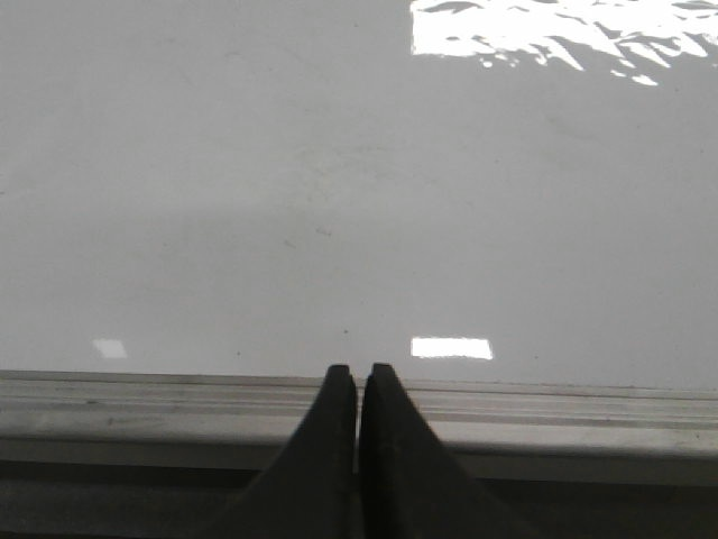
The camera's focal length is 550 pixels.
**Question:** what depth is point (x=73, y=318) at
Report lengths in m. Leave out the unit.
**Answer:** 0.181

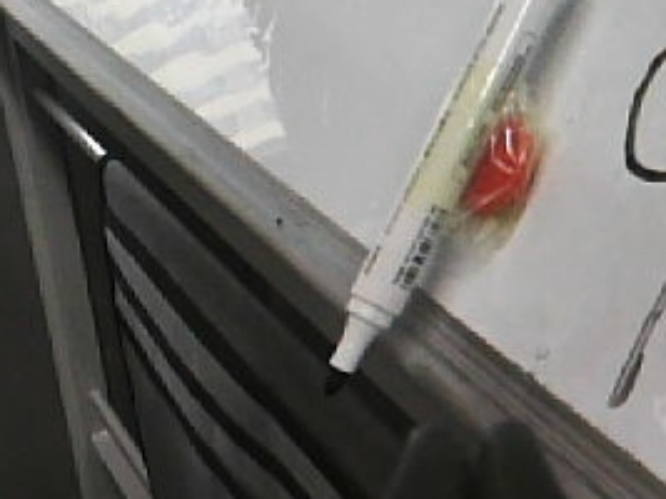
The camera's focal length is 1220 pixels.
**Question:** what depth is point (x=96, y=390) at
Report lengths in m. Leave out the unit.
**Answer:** 1.140

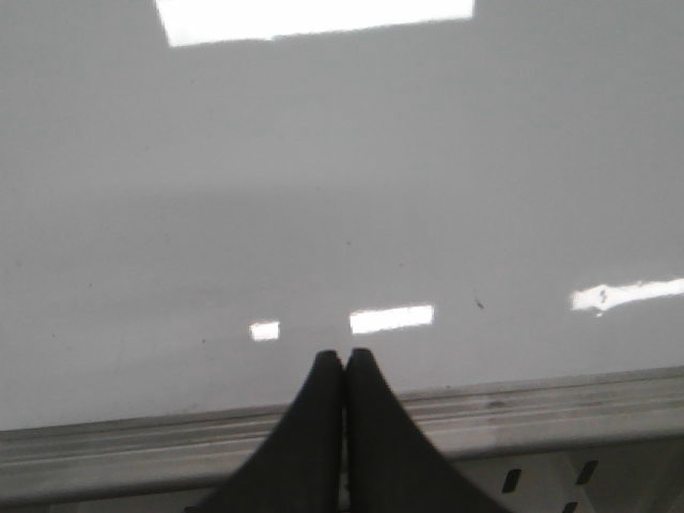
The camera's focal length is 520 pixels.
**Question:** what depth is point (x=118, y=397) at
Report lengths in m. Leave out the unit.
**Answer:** 0.156

